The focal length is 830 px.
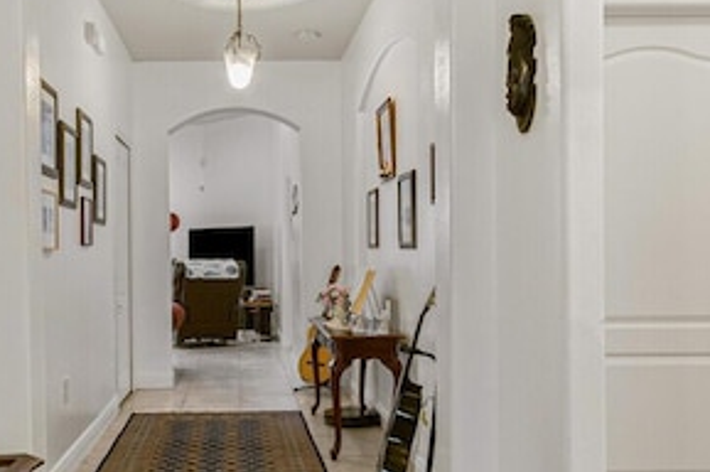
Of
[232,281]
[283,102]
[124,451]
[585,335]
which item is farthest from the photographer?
[232,281]

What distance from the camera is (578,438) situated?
2.59 metres

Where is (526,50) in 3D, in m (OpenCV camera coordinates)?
(0.55, -0.61, 2.85)

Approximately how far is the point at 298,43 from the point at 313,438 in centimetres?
326

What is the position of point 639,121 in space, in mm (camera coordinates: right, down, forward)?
(1162, -473, 3662)

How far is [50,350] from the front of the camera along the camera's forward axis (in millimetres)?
4011

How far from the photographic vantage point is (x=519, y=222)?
9.87 ft

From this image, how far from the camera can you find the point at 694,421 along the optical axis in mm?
3693

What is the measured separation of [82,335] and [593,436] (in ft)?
10.9

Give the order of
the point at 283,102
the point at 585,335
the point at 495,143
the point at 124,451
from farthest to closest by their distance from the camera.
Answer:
the point at 283,102 > the point at 124,451 > the point at 495,143 > the point at 585,335

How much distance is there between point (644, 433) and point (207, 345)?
27.1ft

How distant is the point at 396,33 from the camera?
16.7 ft

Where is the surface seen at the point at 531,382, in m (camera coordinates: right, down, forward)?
(0.59, 0.50, 2.92)

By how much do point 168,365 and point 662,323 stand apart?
492 cm

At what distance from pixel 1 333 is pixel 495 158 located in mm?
1956

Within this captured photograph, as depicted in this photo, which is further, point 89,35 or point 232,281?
point 232,281

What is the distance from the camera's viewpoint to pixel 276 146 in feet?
41.0

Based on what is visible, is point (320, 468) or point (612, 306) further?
point (320, 468)

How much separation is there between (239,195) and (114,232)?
7645mm

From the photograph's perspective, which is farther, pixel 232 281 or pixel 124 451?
pixel 232 281

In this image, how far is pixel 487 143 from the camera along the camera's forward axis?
3.24 m

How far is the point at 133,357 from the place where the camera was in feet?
23.9

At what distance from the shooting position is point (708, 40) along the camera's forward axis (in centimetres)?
370
